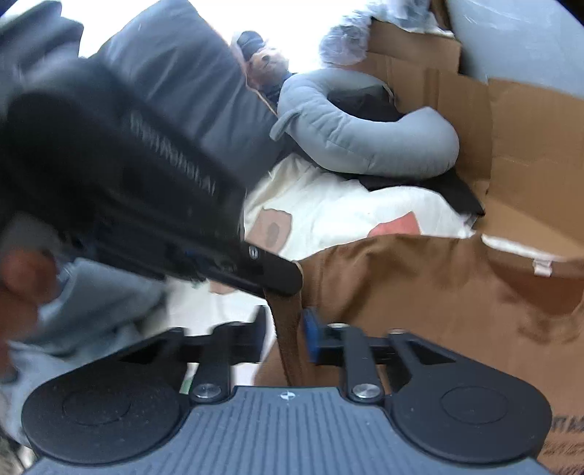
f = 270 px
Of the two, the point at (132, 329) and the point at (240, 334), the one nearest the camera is the point at (240, 334).
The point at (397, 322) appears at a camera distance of 22.5 cm.
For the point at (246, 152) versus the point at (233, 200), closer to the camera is the point at (233, 200).
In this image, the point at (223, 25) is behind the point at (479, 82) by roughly 9.6 cm.
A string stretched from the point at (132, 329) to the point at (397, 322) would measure 30.0 cm.
